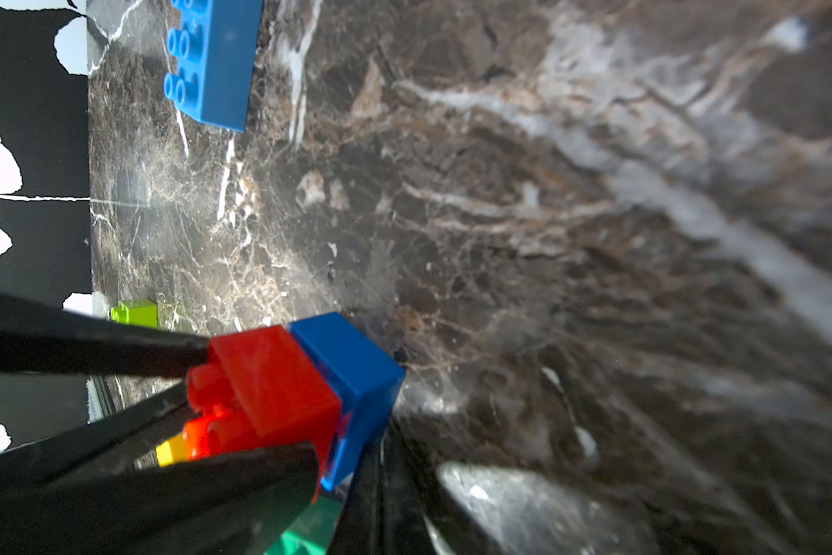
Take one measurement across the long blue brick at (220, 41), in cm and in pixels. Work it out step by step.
Physical size ≈ 3.5 cm
Edge pixels: (167, 34), (256, 47)
Size in pixels = √((256 − 167)² + (47 − 34)²) = 90 px
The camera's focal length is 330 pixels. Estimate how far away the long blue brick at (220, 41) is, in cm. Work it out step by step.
Depth = focal length × physical size / size in pixels = 330 × 3.5 / 90 = 12.8 cm
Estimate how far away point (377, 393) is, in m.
0.086
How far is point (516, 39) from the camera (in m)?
0.068
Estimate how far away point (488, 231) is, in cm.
7.5
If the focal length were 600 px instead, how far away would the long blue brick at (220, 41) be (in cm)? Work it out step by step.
Depth = focal length × physical size / size in pixels = 600 × 3.5 / 90 = 23.3 cm
